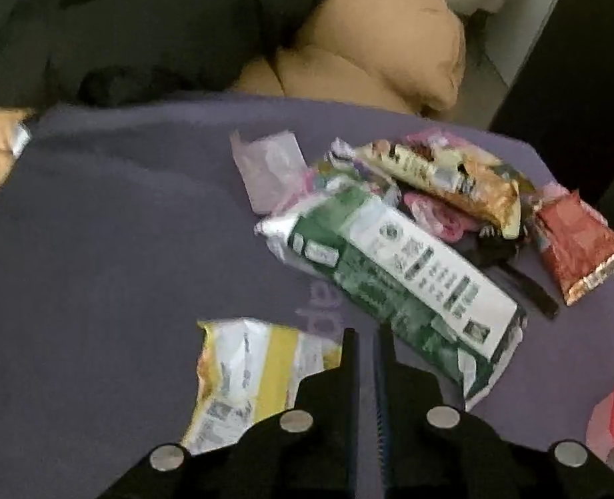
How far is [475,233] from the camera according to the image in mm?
286

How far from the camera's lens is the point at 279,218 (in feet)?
0.773

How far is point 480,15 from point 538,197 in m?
2.910

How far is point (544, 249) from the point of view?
0.913 feet

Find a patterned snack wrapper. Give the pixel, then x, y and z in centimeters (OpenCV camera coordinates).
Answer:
(454,175), at (10.6, -5.4, 28.0)

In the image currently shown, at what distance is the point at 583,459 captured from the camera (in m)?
0.055

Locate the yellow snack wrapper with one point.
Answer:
(248, 384)

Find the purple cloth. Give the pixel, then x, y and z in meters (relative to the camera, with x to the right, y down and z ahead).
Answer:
[98, 251], at (-0.133, 0.001, 0.236)

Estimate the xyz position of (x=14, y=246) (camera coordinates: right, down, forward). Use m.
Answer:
(-0.199, -0.001, 0.225)

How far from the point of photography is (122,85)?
1.090ft

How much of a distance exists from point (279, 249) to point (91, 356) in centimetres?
12.9

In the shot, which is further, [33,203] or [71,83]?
[71,83]

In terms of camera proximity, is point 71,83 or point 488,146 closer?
point 71,83

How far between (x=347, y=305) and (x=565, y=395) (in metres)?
0.153

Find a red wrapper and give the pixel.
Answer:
[581, 244]

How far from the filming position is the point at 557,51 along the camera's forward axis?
0.609m

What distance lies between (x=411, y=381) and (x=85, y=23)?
16.20 inches

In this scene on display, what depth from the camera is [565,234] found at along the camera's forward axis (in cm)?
26.5

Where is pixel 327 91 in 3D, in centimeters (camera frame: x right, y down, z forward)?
(2.2, -20.3, 50.0)

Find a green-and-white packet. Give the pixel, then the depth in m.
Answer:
[398,270], 0.222 m

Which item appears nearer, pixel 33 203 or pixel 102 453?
pixel 102 453

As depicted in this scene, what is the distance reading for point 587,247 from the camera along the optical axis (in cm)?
25.4
